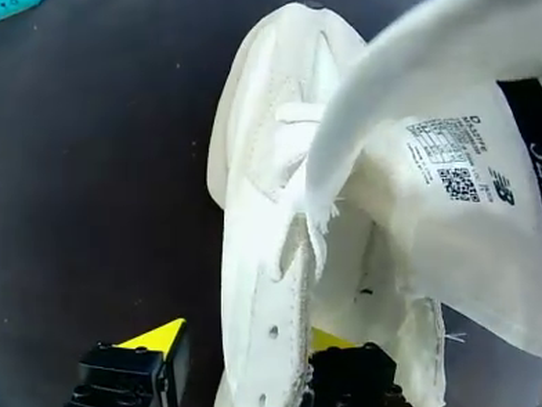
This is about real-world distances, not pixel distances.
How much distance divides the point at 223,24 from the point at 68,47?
0.121 meters

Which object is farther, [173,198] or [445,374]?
[445,374]

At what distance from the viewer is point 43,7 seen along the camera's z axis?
15.7 cm

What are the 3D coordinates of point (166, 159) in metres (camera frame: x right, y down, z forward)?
(-0.062, -0.026, 0.165)

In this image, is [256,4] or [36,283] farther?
[256,4]

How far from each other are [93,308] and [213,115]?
5.61 inches

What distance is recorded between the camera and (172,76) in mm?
171

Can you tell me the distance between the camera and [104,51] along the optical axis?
164 millimetres

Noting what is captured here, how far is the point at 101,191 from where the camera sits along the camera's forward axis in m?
0.157

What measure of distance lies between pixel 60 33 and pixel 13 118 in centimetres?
7.8

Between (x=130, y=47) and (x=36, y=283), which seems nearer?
(x=36, y=283)

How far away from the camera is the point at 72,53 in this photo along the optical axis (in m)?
0.160

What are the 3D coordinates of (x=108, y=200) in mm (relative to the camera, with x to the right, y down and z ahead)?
(-97, -3, 157)

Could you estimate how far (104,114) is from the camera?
16.1 centimetres

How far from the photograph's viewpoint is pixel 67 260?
14.9cm

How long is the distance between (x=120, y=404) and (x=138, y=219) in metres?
0.117

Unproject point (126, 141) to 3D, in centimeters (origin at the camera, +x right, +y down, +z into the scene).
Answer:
(-8.8, -3.9, 16.2)

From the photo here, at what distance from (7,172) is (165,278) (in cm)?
14.2

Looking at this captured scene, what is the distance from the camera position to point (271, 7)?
0.188m

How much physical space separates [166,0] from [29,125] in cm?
13.9

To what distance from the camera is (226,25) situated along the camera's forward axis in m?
0.181
